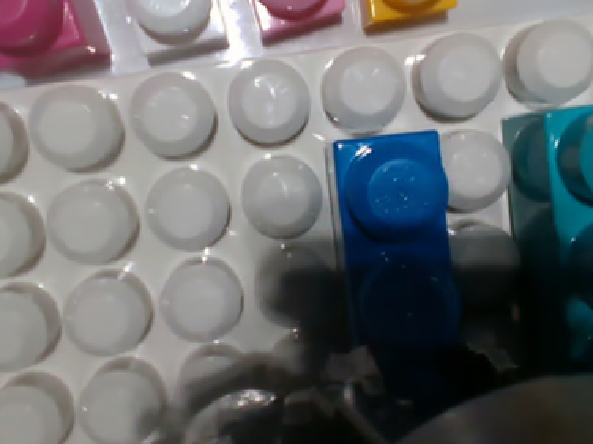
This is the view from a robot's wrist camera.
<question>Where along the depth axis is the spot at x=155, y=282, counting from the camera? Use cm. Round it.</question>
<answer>24 cm</answer>
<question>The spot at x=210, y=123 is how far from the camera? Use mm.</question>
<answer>233 mm</answer>
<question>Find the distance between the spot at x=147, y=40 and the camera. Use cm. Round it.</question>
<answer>24 cm</answer>
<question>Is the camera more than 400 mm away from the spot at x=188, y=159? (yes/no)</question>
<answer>no</answer>
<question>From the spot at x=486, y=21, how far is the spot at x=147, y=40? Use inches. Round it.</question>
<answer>5 in</answer>
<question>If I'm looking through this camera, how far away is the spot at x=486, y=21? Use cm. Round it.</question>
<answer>27 cm</answer>
